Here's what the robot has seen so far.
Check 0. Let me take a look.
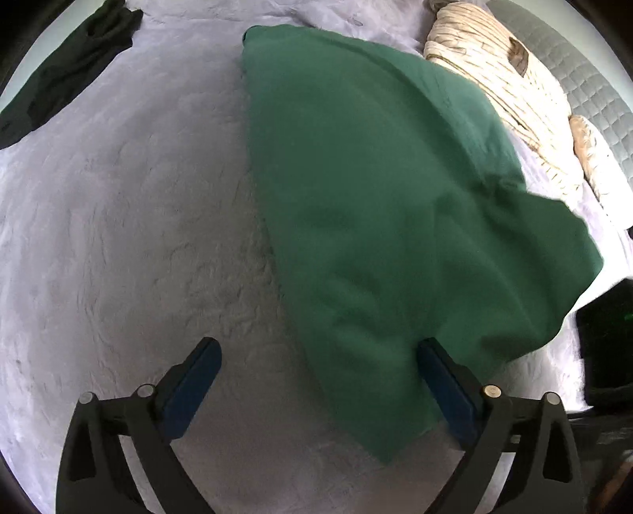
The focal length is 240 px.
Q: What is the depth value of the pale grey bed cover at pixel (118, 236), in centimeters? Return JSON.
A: {"value_cm": 11.8}
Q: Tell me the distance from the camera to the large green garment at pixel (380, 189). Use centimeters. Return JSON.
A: {"value_cm": 11.6}
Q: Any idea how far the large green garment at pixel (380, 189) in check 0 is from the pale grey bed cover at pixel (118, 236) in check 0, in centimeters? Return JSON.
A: {"value_cm": 16.4}
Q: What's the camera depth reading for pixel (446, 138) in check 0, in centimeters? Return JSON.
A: {"value_cm": 14.2}
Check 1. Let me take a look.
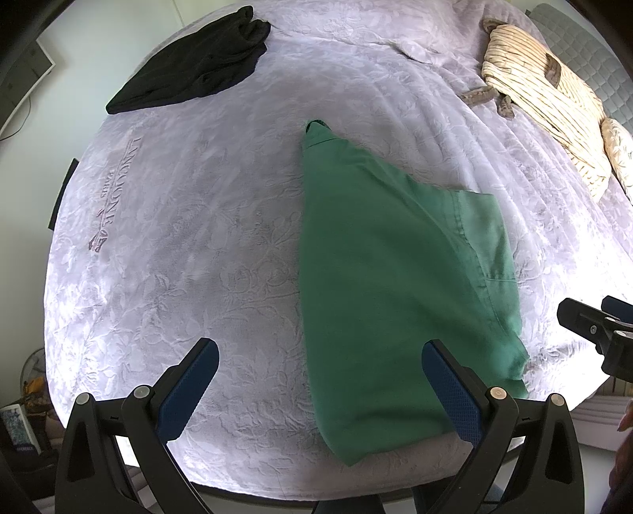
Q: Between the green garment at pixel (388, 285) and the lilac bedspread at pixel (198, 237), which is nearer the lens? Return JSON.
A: {"value": "green garment"}
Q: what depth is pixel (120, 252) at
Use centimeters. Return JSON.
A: {"value_cm": 29.1}
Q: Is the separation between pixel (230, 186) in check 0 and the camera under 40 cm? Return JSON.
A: {"value": true}
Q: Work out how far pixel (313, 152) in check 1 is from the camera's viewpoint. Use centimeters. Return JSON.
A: {"value_cm": 26.0}
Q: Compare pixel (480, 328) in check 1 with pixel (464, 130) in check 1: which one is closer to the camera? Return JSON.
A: {"value": "pixel (480, 328) in check 1"}
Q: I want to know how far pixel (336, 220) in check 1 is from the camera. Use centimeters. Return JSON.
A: {"value_cm": 23.3}
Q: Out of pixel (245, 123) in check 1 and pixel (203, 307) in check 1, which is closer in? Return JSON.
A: {"value": "pixel (203, 307) in check 1"}
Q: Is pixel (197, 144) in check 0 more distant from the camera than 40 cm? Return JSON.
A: {"value": false}
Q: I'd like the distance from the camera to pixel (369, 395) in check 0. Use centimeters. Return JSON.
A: {"value_cm": 10.0}
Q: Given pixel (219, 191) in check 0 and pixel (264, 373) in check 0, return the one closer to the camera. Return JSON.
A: {"value": "pixel (264, 373) in check 0"}
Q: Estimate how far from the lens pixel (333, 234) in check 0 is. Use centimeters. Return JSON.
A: {"value_cm": 11.2}
